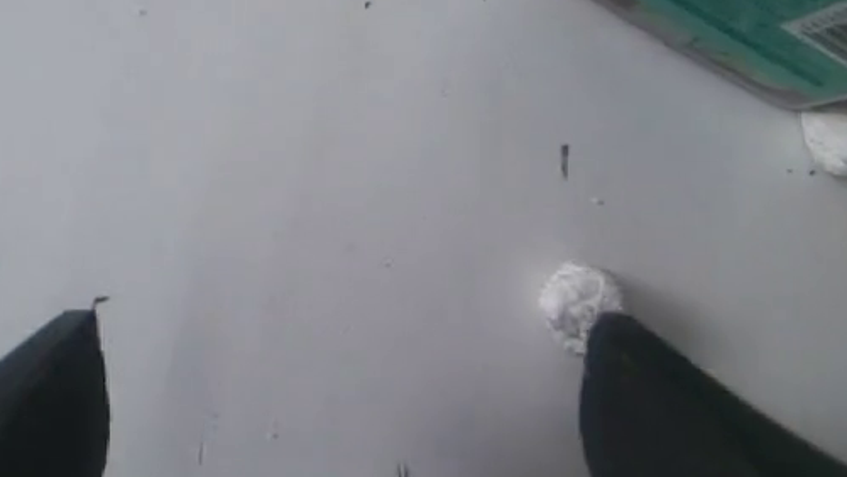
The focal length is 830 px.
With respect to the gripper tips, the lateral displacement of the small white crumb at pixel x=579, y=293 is 0.048 metres to the right.
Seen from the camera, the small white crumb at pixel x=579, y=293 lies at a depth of 0.173 metres.
